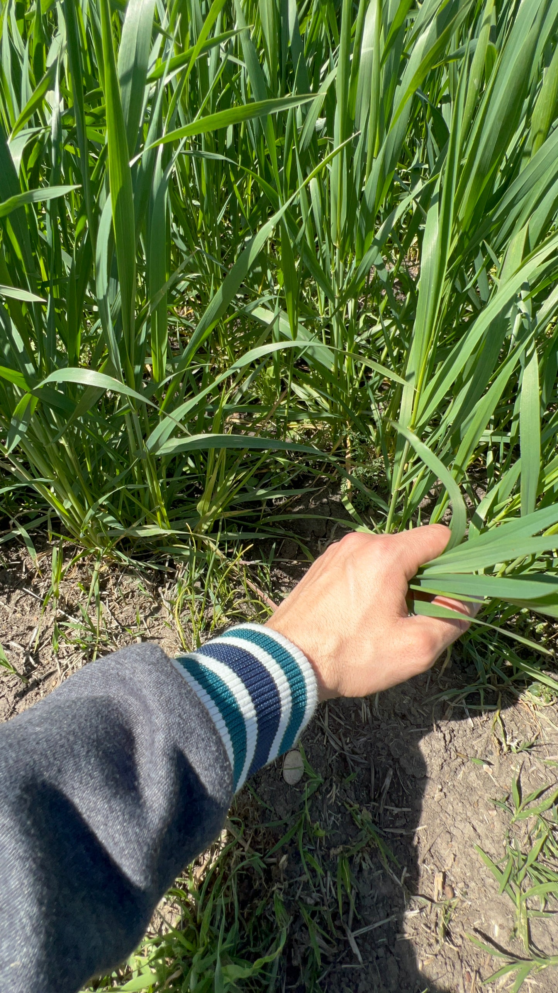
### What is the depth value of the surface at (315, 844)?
approximately 47.5 cm

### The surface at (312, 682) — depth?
approximately 42.6 cm

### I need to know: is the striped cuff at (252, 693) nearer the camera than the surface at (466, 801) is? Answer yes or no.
yes

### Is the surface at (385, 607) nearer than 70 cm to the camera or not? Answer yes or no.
yes

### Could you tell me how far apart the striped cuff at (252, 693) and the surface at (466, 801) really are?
approximately 20.9 cm

